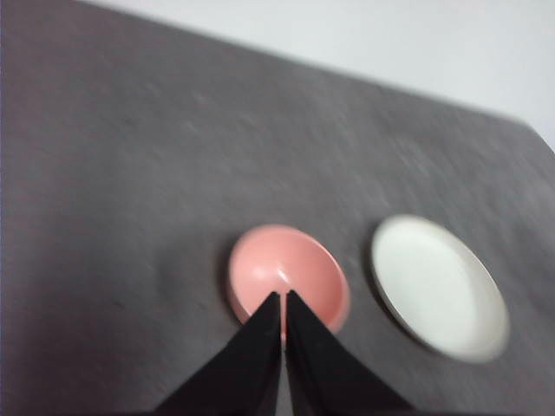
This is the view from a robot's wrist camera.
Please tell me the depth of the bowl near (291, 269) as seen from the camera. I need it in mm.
Somewhere near 426 mm.
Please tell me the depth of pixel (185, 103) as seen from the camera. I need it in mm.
Somewhere near 554 mm.
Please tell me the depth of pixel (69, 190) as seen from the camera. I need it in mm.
Somewhere near 398 mm.
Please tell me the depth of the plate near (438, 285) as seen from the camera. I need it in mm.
Somewhere near 531 mm.
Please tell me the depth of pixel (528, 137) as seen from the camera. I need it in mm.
Somewhere near 1055 mm.
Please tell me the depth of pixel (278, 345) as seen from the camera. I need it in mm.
Somewhere near 106 mm.
